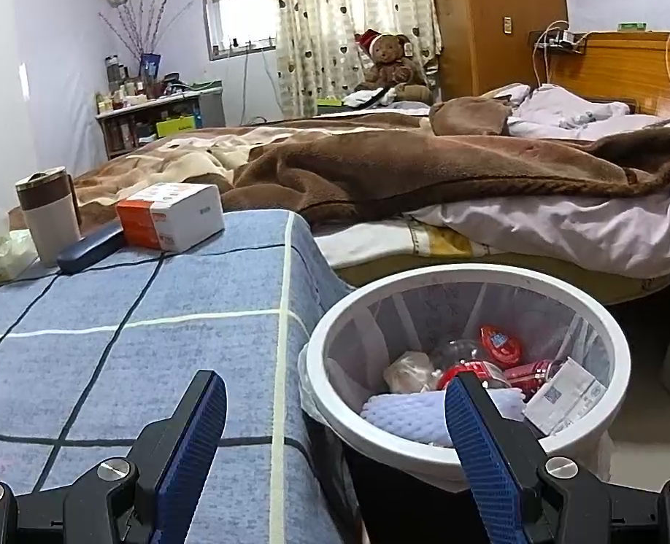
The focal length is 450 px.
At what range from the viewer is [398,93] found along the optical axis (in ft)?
8.128

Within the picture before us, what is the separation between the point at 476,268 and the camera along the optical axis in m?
0.407

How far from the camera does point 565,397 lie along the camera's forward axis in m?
0.251

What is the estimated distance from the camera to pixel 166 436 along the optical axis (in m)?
0.088

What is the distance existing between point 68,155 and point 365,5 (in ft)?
6.469

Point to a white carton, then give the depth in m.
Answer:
(565, 395), 0.252 m

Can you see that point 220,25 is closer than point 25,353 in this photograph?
No

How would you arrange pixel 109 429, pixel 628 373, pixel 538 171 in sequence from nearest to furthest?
pixel 628 373
pixel 109 429
pixel 538 171

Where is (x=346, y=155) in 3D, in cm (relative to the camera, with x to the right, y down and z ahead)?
(2.2, -22.8, 86.3)

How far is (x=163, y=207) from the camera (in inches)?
20.71

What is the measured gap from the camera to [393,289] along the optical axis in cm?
40.8

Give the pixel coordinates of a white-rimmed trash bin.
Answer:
[335,370]

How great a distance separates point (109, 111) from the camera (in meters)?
2.359

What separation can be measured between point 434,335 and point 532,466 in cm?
36.1

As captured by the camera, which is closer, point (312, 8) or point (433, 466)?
point (433, 466)

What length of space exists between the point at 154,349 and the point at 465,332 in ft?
0.951

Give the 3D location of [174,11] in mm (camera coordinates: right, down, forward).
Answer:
(-1056, -1720, 2474)

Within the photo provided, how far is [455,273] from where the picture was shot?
412 mm

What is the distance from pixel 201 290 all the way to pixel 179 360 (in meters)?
0.113

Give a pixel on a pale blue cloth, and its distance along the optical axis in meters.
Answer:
(404, 413), 0.271 meters
